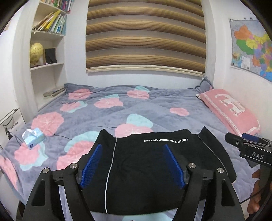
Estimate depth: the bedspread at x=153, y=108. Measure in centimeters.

77.1 centimeters.

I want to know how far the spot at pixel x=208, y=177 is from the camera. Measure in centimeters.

5.9 centimeters.

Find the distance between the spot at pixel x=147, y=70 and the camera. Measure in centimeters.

104.0 centimeters.

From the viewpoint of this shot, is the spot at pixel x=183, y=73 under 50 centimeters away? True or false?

False.

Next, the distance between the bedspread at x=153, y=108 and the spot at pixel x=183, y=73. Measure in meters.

0.638 meters.

